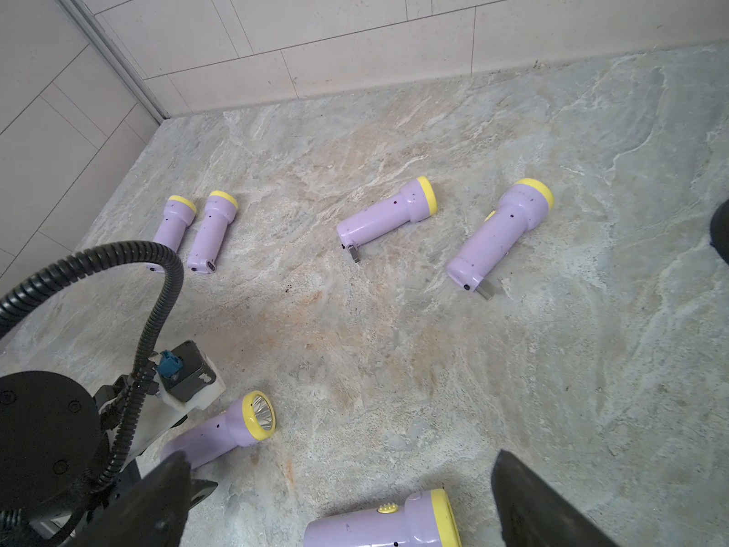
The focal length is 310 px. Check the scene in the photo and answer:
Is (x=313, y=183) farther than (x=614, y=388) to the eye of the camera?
Yes

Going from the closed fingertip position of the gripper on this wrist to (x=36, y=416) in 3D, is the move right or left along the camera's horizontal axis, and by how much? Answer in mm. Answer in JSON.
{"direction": "left", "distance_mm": 163}

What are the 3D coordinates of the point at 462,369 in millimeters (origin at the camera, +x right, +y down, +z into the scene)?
(94, 89, 306)

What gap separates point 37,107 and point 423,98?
740 mm

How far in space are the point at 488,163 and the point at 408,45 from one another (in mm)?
249

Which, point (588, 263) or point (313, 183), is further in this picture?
point (313, 183)

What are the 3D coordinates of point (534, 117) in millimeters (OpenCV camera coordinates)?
(226, -194, 447)

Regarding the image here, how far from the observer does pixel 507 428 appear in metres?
0.274

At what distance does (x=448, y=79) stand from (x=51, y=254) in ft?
2.777

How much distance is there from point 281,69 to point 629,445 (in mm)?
714

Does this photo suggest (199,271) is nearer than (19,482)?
No

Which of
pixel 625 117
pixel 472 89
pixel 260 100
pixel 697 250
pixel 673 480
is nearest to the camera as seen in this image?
pixel 673 480

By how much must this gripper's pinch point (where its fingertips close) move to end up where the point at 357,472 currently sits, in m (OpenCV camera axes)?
(0.001, 0.120, 0.189)

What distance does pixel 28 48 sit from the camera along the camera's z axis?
545mm

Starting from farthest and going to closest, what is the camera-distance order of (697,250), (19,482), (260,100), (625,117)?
(260,100), (625,117), (697,250), (19,482)

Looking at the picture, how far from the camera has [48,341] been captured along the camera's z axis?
0.467m

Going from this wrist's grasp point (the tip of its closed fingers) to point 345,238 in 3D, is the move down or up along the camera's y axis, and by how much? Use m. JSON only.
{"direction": "up", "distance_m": 0.094}

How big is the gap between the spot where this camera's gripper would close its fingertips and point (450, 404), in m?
0.228

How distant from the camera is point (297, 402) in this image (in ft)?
1.067

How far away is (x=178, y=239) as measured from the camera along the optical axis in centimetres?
48.3

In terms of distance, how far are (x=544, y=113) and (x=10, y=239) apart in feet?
3.070

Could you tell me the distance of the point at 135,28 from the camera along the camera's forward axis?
613 millimetres

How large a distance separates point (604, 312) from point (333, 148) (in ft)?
1.378

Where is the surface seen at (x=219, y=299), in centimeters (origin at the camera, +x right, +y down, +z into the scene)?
(-21.0, 3.6, 42.2)

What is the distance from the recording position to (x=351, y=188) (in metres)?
0.465

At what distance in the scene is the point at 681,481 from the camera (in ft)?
0.781

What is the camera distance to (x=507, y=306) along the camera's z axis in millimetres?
327
